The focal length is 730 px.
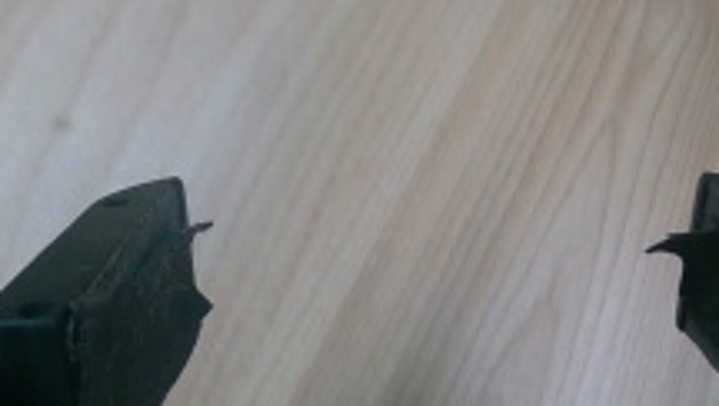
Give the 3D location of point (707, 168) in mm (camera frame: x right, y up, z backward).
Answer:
(87, 9, -178)

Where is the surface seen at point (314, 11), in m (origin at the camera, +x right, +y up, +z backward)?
(-0.011, 0.048, -0.185)

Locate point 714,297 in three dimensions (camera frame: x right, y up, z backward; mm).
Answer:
(48, -13, -95)

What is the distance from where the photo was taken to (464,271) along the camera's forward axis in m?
0.157

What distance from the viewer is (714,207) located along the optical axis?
9.6 cm

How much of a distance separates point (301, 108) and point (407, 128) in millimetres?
25

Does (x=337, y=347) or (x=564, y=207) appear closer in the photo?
(x=337, y=347)

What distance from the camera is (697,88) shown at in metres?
0.189

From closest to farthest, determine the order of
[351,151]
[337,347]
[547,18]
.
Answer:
[337,347] → [351,151] → [547,18]

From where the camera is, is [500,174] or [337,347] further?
[500,174]

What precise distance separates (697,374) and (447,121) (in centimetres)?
8.0

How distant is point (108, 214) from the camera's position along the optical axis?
9.3 centimetres

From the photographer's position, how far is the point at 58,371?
70mm

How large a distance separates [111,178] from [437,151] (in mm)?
73

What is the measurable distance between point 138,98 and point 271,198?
0.039 m

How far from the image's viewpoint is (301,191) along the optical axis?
0.528 ft

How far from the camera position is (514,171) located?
0.170m

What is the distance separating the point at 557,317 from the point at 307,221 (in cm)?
5.8

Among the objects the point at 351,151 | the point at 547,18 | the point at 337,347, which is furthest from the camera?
the point at 547,18

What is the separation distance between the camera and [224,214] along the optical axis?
0.513 feet

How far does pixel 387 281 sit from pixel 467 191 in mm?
30

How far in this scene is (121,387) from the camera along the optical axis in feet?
0.261

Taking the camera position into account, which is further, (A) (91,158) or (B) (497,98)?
(B) (497,98)
